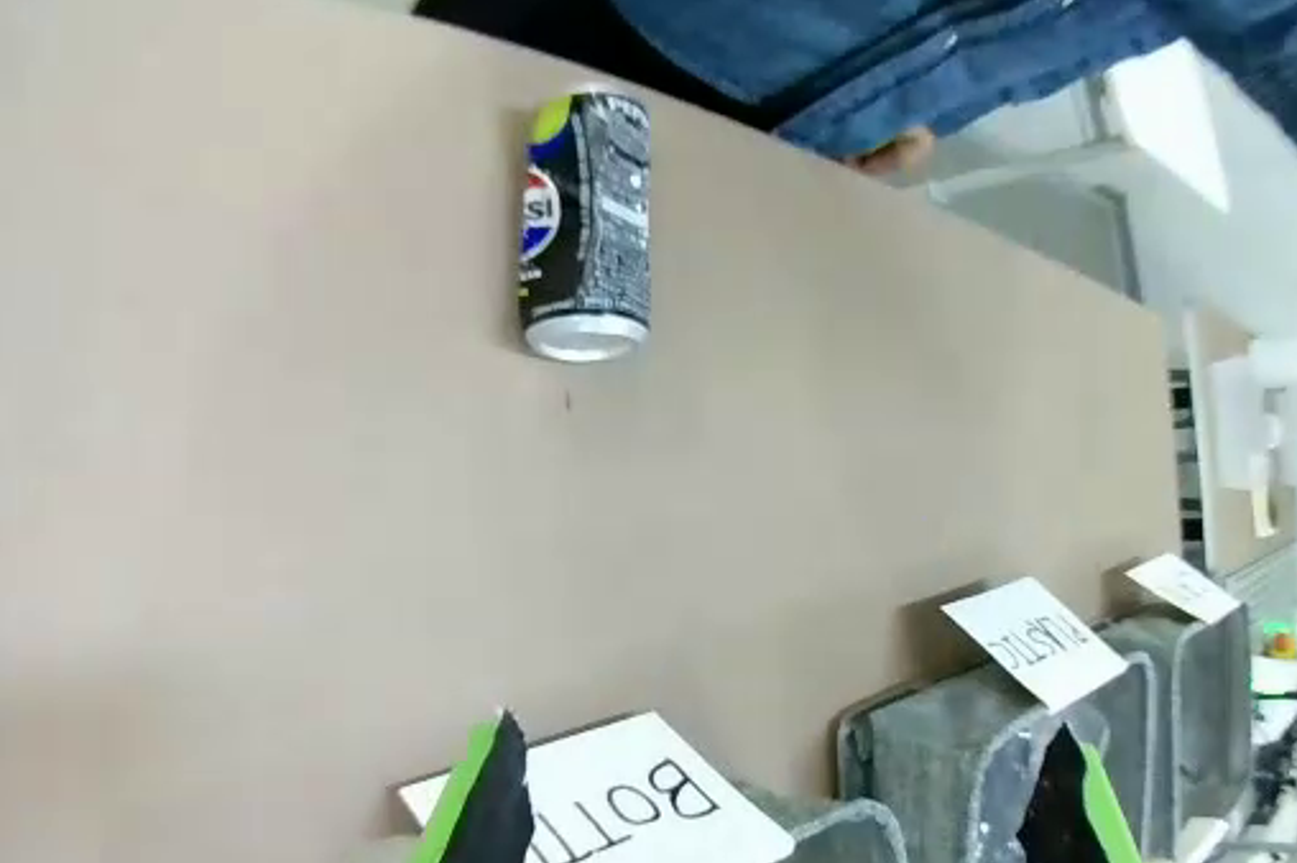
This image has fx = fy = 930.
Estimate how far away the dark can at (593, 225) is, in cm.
41.0
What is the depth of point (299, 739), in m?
0.316
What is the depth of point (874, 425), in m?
0.577
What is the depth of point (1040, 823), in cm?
13.7
